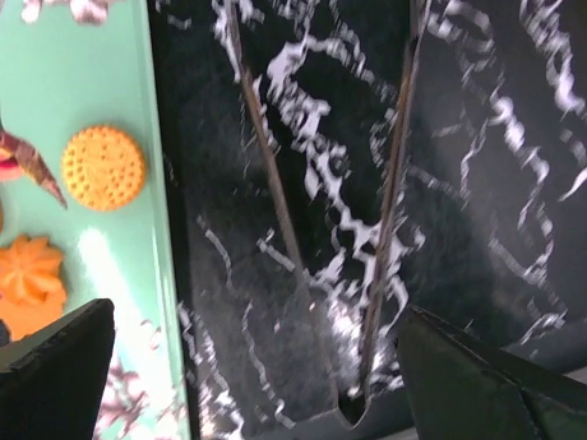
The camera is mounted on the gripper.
The actual distance between the spot at (144, 318) and the spot at (517, 80) is close to 255 mm.
The actual distance between the spot at (507, 125) and the spot at (235, 10) is close to 164 mm.
The actual distance between the spot at (165, 137) and the spot at (149, 41) is close to 53 mm.
The z-distance from the camera to the spot at (165, 137) is 290 mm.
The distance between the camera and the spot at (59, 50) comes out to 278 mm.
